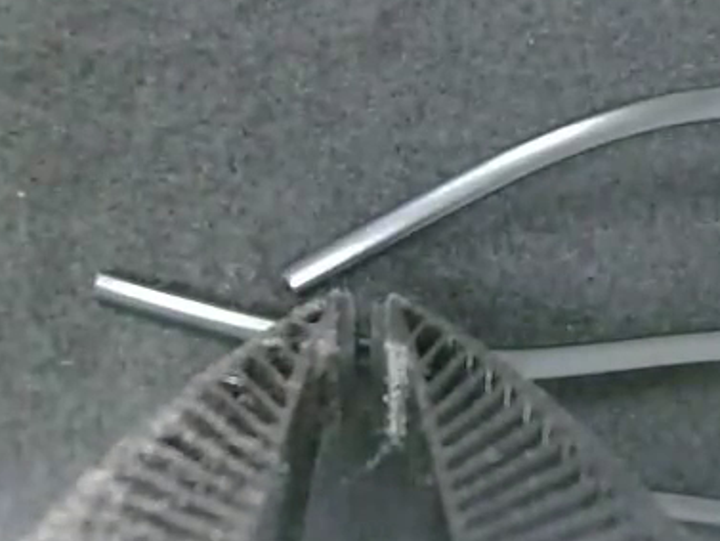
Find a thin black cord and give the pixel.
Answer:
(713, 352)

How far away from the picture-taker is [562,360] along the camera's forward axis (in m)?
0.15

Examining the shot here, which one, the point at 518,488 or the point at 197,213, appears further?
the point at 197,213

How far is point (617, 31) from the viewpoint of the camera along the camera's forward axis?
0.15m

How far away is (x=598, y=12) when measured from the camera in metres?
0.15

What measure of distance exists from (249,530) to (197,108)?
7.9cm

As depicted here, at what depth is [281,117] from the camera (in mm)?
147

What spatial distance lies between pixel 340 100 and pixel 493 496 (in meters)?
0.08

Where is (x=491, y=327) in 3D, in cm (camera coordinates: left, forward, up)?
(-2.3, 15.2, -1.0)

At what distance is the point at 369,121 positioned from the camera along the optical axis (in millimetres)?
147

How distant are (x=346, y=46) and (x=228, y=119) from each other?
2.4 centimetres

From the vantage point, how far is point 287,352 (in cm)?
11.8

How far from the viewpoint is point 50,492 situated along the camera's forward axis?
0.486 feet

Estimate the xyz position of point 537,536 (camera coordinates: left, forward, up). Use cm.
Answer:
(-1.8, 8.8, -2.6)

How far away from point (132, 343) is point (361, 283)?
3.9 centimetres

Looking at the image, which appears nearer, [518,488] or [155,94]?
[518,488]

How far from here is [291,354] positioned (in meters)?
0.12
